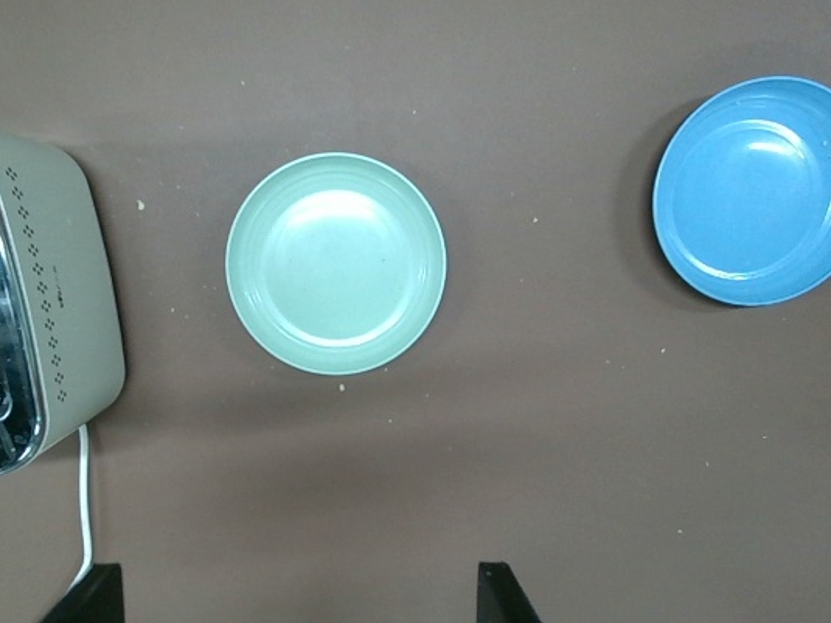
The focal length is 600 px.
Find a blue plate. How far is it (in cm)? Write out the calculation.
Location: (744, 177)
Edges: (743, 83), (743, 305)
Span in the image = 305 - 83 = 222 px
Actual span ≈ 19.3 cm
Depth = focal length * actual span / span in the image = 600 * 19.3 / 222 = 52.2 cm
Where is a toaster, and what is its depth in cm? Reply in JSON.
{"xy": [13, 202], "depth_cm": 40.4}
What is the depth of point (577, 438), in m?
0.594
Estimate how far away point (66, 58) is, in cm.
53.4
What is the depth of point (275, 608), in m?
0.629
